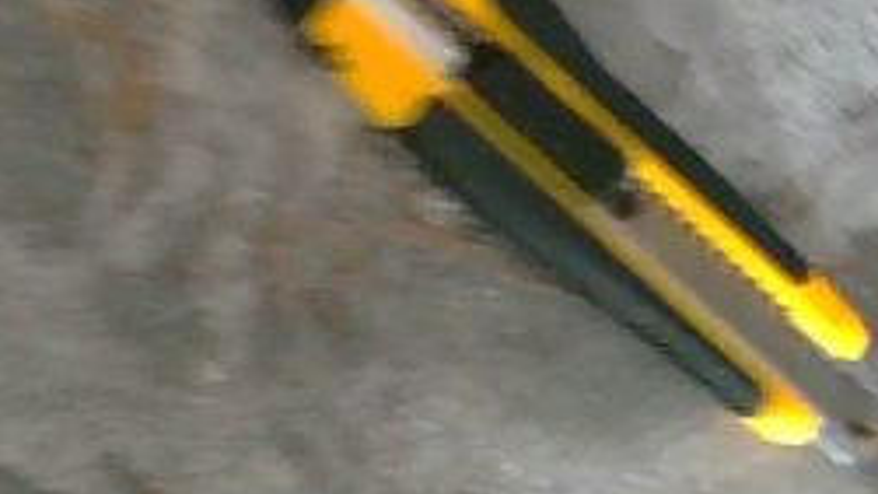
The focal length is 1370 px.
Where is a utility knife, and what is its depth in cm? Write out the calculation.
Location: (575, 152)
Edge pixels: (531, 258), (667, 128)
Span in pixels = √((667 − 531)² + (258 − 128)²) = 188 px
Actual span ≈ 3.4 cm
Distance from the camera = focal length × actual span / span in pixels = 1370 × 3.4 / 188 = 24.8 cm
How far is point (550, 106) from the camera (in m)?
0.243
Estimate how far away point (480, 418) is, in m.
0.255
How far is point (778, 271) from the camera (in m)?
0.253
